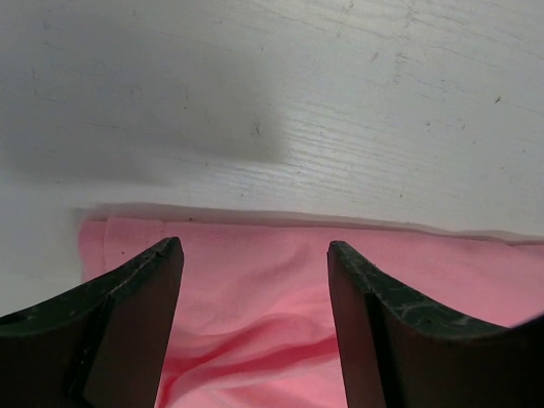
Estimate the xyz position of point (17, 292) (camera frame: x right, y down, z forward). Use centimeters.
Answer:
(-12.1, 4.2, 18.9)

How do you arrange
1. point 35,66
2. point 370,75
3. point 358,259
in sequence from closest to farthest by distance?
point 358,259, point 35,66, point 370,75

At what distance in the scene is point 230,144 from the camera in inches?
6.71

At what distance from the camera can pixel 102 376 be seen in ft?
0.266

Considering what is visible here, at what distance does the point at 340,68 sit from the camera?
0.163 metres

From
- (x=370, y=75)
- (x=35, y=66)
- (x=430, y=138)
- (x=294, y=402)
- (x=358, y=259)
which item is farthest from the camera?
(x=294, y=402)

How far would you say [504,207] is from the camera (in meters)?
0.219

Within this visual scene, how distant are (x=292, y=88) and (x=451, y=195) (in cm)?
10.4

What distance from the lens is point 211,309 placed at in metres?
0.207

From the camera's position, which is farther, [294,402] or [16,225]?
[294,402]

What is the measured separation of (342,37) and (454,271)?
0.483 feet

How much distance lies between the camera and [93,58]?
144 millimetres

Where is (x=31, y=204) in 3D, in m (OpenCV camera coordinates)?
(-0.101, 0.000, 0.167)

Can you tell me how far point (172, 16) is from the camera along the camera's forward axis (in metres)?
0.142

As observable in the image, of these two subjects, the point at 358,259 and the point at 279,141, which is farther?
the point at 279,141

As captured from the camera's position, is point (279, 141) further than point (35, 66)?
Yes

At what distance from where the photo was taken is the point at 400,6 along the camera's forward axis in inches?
6.09

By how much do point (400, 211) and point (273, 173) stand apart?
0.072 meters

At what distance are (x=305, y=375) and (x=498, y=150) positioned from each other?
0.174m

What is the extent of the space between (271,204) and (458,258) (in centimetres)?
11.3

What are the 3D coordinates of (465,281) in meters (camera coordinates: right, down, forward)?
(0.113, 0.045, 0.235)

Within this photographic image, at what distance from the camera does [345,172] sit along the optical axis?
0.188 meters

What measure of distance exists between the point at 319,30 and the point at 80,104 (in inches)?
3.75
